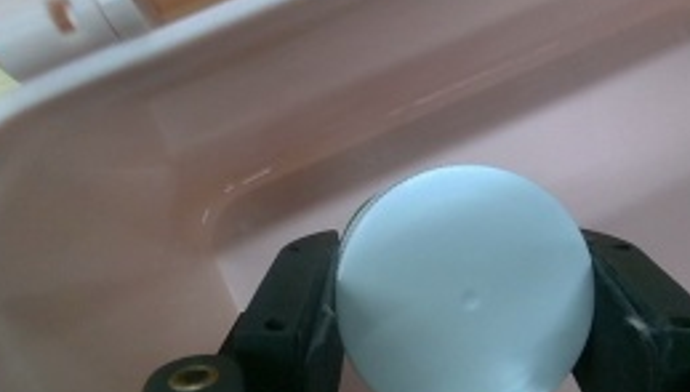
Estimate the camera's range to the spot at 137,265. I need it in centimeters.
15.0 centimeters

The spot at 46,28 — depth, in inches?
3.2 inches

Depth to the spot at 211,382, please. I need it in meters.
0.068 meters

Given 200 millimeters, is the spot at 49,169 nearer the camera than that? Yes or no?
yes

